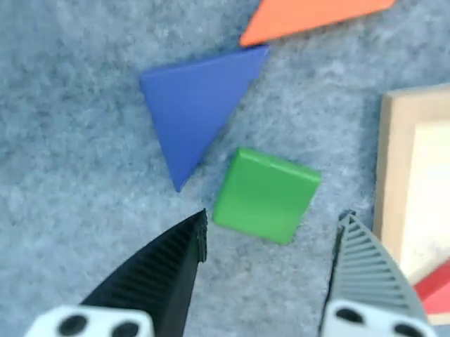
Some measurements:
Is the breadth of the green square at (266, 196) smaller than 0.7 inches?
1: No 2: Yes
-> 1
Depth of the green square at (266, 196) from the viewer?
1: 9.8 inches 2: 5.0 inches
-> 2
